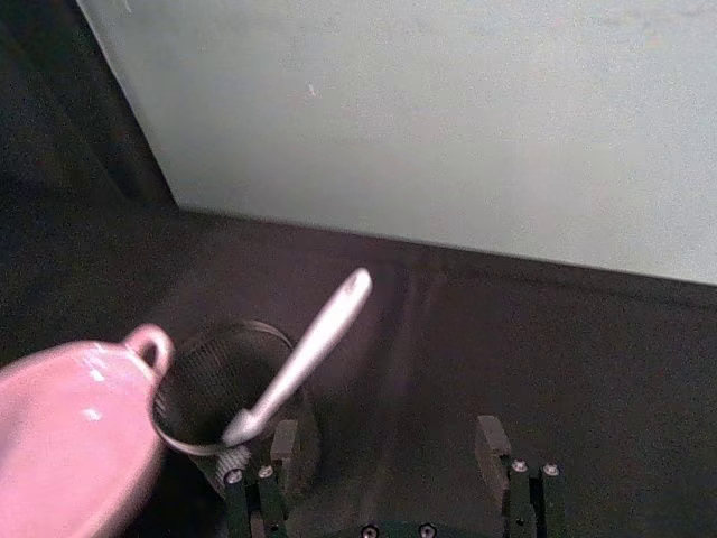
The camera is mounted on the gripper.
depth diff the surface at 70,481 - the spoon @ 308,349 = 101 mm
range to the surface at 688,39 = 527 mm
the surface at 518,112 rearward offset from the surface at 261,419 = 410 mm
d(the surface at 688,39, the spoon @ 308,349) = 608 mm
